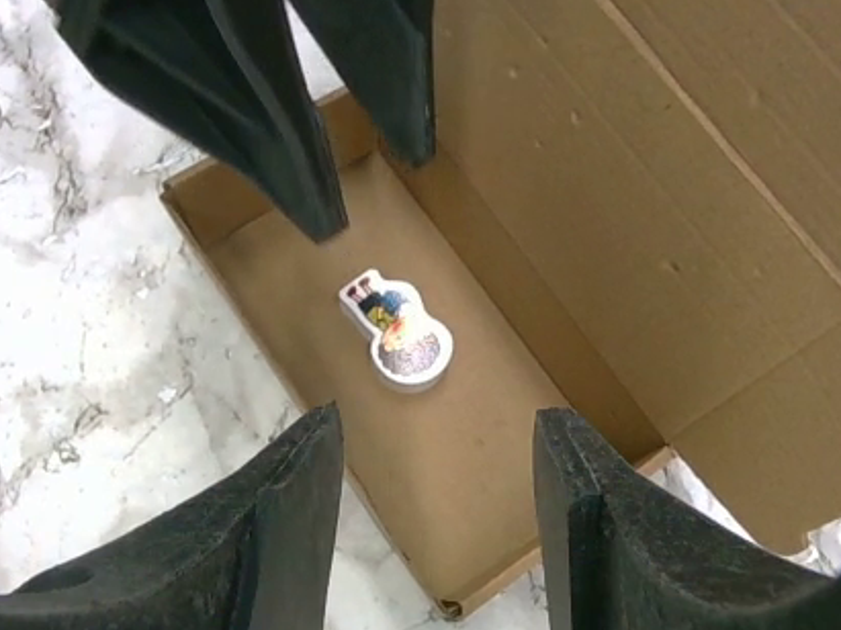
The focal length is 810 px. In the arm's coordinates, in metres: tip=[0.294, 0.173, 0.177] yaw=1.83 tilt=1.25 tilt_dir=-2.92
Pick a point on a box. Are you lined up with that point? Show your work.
Box: at (700, 164)
Spot straight below the gripper: (393, 528)
Error right in the picture ≈ 0.075 m
Error up in the picture ≈ 0.083 m
Picture right, in the arm's axes = (cos(yaw), sin(yaw)) = (cos(1.83), sin(1.83)) = (-0.256, 0.967)
Picture up, in the arm's axes = (-sin(yaw), cos(yaw)) = (-0.967, -0.256)
Move = error right × picture right + error up × picture up = 0.075 × (-0.256, 0.967) + 0.083 × (-0.967, -0.256) = (-0.099, 0.051) m
New position = tip + move = (0.294, 0.173) + (-0.099, 0.051) = (0.195, 0.224) m
Distance to move = √((-0.099)² + 0.051²) = 0.111 m
Lined up (within 0.02 m)? 0.111 ≥ 0.02, so no
